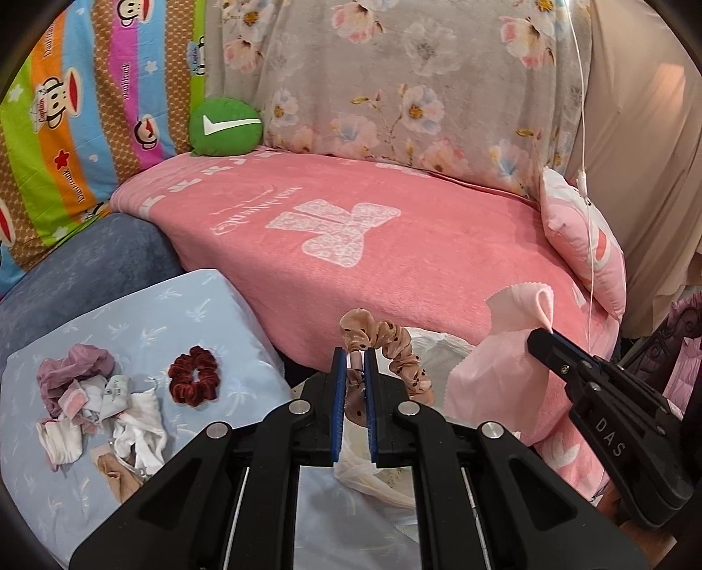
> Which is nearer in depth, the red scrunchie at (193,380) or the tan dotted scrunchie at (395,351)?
The tan dotted scrunchie
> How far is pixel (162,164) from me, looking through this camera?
818 millimeters
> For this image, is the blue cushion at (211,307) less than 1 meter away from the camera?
Yes
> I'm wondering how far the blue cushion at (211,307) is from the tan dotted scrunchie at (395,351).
366 millimeters
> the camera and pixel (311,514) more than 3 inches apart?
Yes
